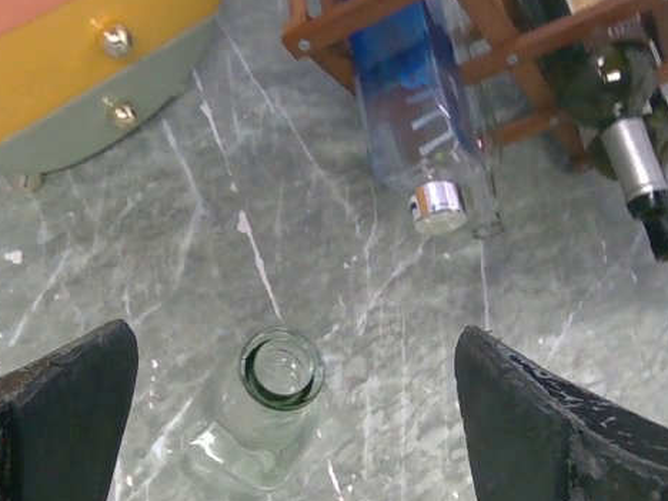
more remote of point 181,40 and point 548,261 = point 548,261
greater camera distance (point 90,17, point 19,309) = point 19,309
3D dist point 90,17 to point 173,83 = 5.1 in
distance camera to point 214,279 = 19.3 in
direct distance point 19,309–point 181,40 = 9.2 in
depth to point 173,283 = 18.9 in
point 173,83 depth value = 20.0 in
